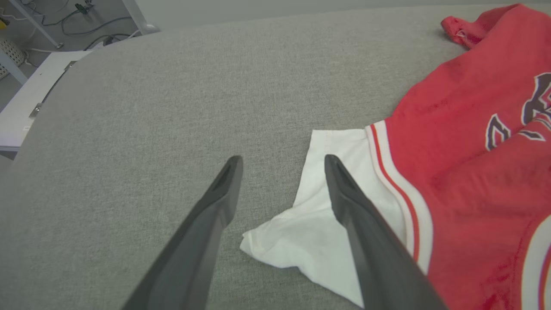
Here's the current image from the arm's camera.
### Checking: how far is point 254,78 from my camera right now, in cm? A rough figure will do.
23 cm

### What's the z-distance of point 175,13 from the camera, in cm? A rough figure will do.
50 cm

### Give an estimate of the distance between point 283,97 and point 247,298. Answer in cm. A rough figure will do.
17 cm

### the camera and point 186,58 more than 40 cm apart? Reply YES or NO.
NO

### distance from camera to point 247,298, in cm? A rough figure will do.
14 cm

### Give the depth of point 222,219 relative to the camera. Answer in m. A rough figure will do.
0.08 m

